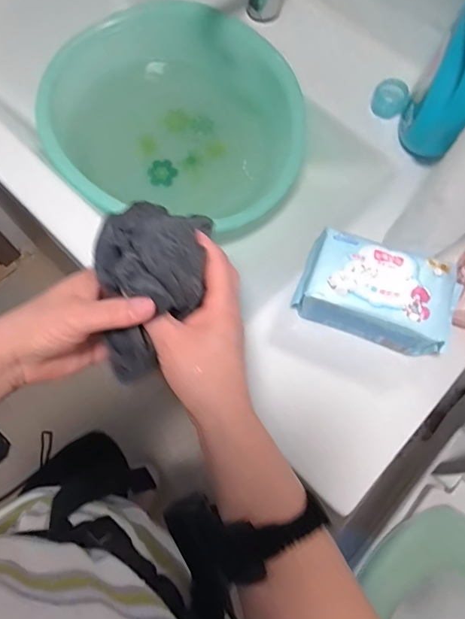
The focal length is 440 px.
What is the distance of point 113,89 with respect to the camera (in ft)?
2.181

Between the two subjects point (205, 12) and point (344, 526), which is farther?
point (344, 526)

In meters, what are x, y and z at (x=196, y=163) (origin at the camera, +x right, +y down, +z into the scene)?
(-0.058, -0.227, 0.680)

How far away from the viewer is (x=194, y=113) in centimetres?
68.8

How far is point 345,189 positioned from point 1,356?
1.563ft

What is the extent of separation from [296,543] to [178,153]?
57.9cm

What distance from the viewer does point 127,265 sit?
0.300 meters

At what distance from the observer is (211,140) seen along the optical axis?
0.681 m

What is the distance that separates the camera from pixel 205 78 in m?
0.675

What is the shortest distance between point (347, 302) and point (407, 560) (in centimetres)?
69.4

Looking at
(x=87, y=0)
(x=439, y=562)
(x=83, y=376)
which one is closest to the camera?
(x=87, y=0)

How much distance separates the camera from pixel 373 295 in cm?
43.3

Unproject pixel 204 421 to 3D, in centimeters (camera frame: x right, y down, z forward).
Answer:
(-2.0, 7.5, 29.9)

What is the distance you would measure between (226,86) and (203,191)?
169 millimetres

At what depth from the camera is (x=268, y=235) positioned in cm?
62.6

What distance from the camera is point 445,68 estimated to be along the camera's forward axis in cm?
47.8

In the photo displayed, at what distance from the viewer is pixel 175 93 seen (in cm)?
68.2

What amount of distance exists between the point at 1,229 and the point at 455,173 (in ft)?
3.884

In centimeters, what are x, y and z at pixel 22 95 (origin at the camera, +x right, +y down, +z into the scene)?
(-38.9, -39.8, 79.0)

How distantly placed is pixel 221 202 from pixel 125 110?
0.221m

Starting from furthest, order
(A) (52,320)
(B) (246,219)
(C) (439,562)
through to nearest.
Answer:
(C) (439,562) → (B) (246,219) → (A) (52,320)

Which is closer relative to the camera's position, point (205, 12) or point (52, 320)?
point (52, 320)

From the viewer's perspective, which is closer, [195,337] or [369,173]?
[195,337]
